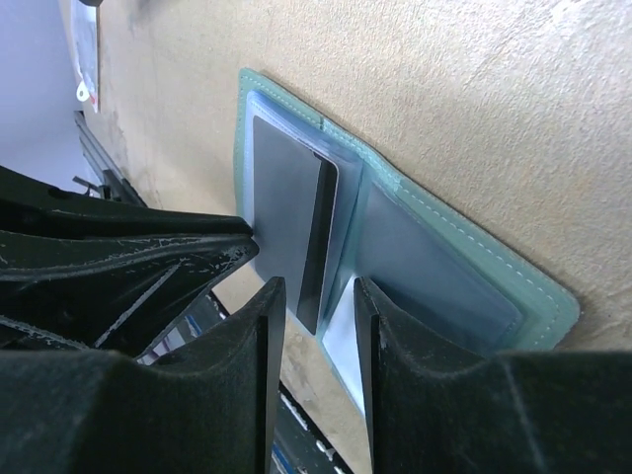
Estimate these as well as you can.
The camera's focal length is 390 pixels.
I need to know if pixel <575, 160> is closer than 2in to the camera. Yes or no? no
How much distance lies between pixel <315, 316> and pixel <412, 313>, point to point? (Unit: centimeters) about 5.4cm
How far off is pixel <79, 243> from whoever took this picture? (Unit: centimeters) about 14.4cm
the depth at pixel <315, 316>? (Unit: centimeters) about 17.4cm
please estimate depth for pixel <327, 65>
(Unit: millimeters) about 139mm
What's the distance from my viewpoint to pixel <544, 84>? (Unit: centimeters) about 8.5cm
